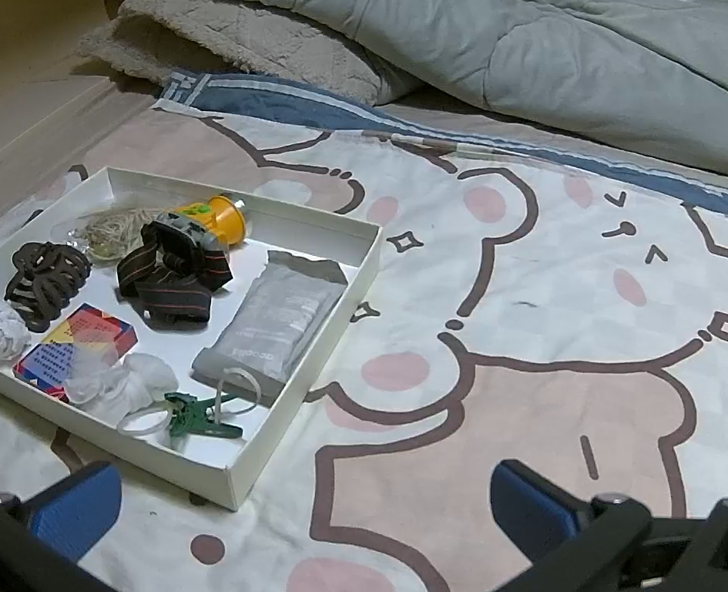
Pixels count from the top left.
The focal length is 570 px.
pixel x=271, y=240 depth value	0.548 m
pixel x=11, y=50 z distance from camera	0.879 m
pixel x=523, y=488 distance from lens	0.107 m
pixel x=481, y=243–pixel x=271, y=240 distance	0.201 m
